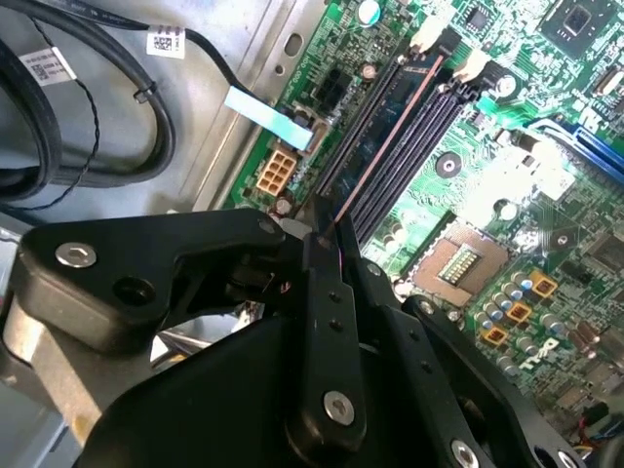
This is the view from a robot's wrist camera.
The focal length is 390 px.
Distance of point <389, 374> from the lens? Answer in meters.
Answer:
0.083
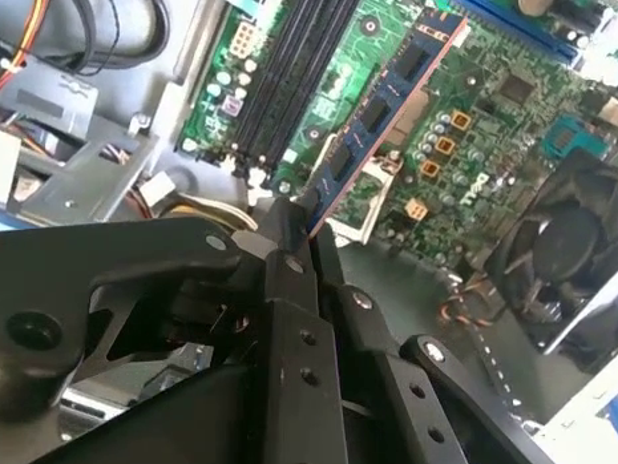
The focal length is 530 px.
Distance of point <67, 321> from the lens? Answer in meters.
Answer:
0.070
